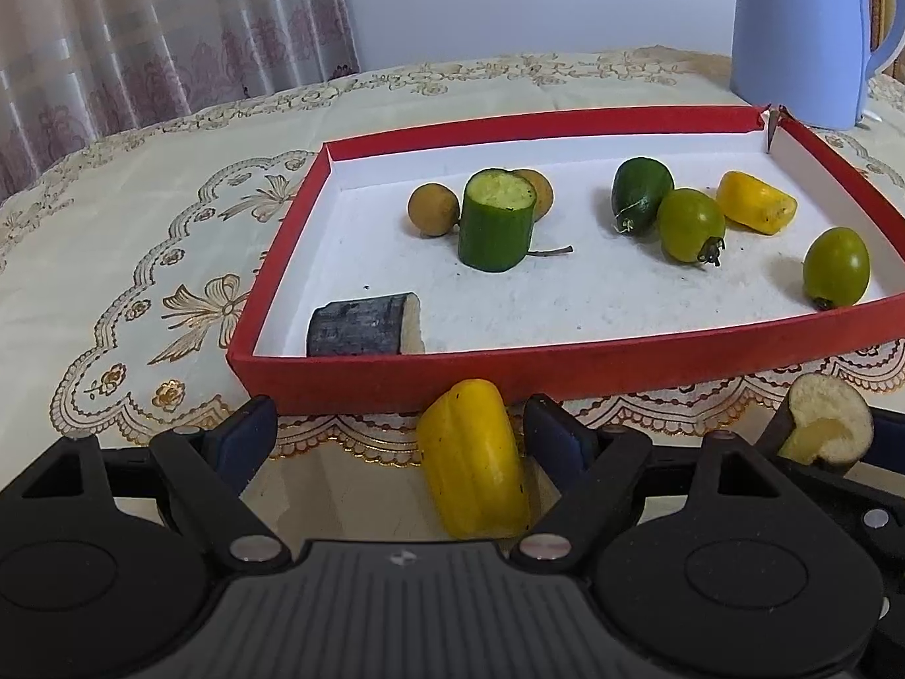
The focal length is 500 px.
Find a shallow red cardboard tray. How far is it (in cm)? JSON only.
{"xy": [378, 383], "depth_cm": 15.9}
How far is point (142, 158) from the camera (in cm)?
47.4
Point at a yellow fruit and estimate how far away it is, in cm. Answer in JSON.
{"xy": [748, 201], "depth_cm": 20.6}
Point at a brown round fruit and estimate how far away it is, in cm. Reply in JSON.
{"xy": [433, 210], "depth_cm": 23.9}
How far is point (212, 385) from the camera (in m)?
0.199
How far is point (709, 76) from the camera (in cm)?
42.4
